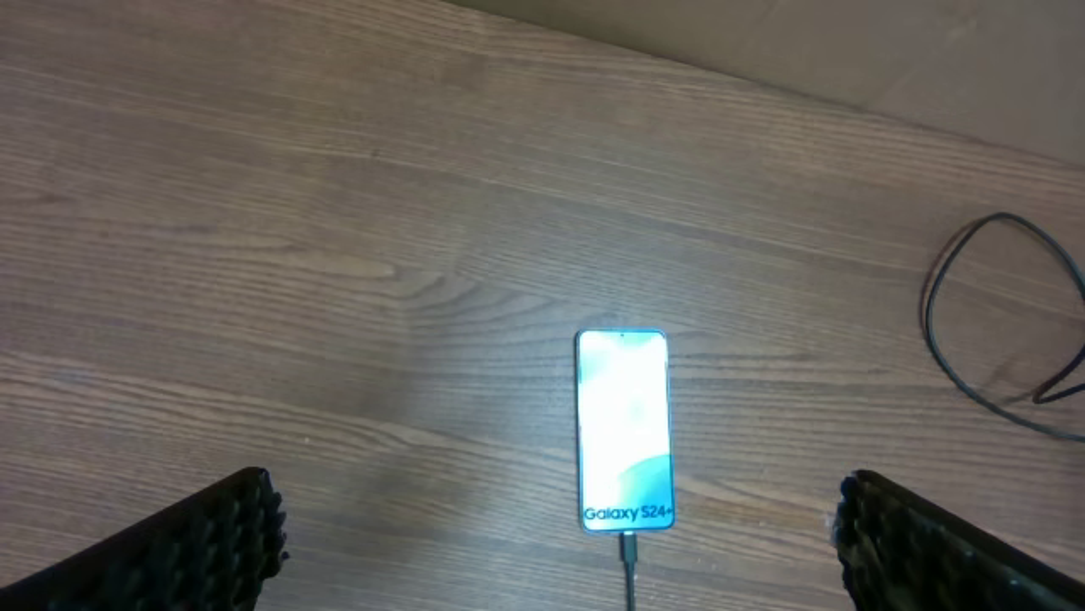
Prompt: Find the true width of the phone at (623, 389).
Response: Best guess: 0.075 metres.

